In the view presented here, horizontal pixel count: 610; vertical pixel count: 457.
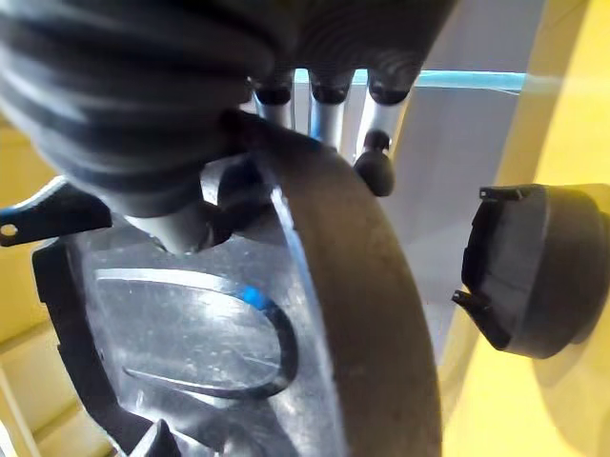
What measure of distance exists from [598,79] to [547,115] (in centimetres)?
10.5

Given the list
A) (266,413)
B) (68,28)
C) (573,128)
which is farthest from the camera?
(573,128)

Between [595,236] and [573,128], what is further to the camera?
[573,128]

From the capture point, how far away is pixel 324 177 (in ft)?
0.267

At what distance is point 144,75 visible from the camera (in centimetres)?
4.6

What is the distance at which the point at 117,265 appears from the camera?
0.691 feet

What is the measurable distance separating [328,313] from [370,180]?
0.243 ft

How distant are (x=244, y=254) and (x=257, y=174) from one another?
0.238 ft

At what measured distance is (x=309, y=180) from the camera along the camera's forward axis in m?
0.078

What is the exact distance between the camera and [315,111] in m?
0.128

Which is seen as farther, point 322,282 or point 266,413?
point 266,413

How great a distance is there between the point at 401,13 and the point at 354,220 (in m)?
0.051

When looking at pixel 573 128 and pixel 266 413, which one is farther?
pixel 573 128

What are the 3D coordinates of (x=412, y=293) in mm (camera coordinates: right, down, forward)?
(33, 14, 83)

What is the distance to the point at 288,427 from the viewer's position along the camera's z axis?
0.613ft

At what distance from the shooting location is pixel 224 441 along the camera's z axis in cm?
20.5

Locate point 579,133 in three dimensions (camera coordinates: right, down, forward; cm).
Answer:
(25.6, -9.7, 26.3)

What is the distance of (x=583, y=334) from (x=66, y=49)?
32.5 centimetres

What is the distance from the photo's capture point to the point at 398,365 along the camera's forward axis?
7.6cm

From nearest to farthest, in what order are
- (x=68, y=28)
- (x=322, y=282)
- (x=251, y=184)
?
(x=68, y=28), (x=322, y=282), (x=251, y=184)

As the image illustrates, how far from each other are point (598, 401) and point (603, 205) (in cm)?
13.6

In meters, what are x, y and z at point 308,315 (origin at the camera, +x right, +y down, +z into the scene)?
(0.009, 0.035, 0.144)

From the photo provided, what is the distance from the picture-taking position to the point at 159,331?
222 millimetres
